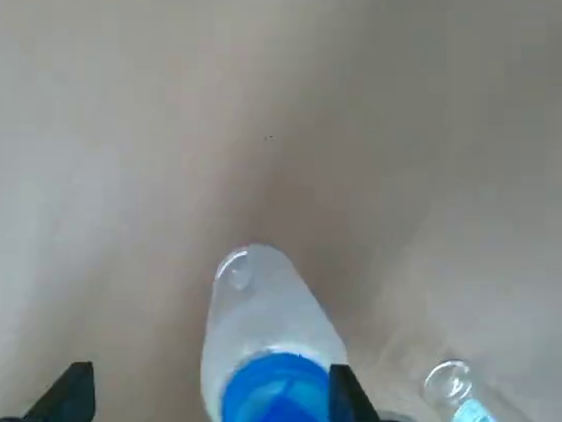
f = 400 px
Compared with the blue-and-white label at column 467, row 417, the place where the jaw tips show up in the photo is higher.
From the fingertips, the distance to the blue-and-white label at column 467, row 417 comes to 331 mm.
